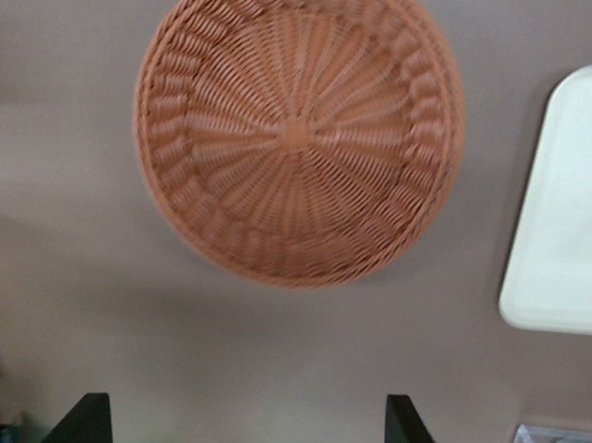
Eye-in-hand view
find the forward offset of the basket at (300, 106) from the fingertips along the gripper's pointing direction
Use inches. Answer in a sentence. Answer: Projected onto the approach axis, the distance from the fingertips to the basket at (300, 106) comes to 12.1 in.
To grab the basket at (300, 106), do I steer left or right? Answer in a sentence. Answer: Measured against the claw, the basket at (300, 106) lies right.
